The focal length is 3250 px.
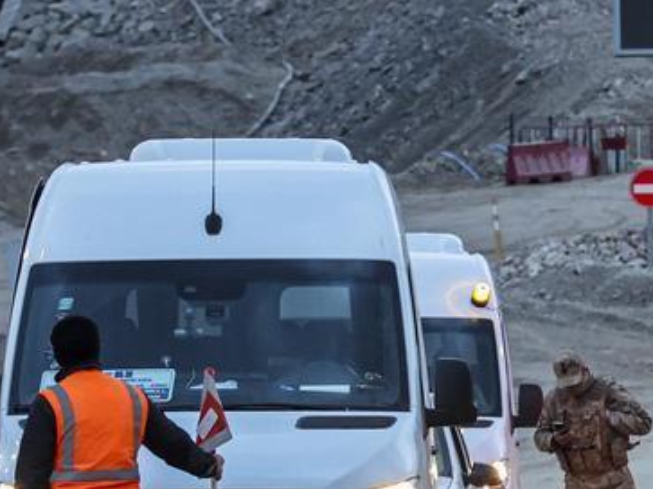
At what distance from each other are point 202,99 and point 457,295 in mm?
53394

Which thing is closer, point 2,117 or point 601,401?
point 601,401

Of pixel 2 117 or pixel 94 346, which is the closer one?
pixel 94 346

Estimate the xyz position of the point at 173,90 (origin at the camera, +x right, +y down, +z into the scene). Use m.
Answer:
(-3.60, -3.62, 76.81)

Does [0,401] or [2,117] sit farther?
[2,117]

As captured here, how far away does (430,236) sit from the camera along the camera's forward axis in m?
25.8

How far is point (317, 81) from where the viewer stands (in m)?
77.5

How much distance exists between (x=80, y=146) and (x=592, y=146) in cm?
1429

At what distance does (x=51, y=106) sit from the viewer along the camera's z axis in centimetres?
7619

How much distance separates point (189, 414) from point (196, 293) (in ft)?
2.55

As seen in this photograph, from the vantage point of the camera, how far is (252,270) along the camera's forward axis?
16.1 m

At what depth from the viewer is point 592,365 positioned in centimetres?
4827

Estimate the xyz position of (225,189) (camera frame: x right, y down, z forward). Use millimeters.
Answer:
(-508, -277, 16446)

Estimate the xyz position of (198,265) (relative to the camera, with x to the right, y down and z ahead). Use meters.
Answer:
(-0.63, 0.10, 16.12)

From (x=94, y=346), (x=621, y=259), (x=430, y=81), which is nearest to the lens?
(x=94, y=346)

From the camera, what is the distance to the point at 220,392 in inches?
618

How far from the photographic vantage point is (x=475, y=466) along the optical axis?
61.3 feet

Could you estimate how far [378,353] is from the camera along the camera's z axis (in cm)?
1593

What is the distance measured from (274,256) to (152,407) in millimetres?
1930

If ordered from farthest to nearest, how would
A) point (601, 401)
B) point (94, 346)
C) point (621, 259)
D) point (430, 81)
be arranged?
point (430, 81), point (621, 259), point (601, 401), point (94, 346)

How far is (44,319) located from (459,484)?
3.27 m

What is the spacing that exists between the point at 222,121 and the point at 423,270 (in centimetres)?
5195

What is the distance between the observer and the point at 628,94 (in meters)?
68.4
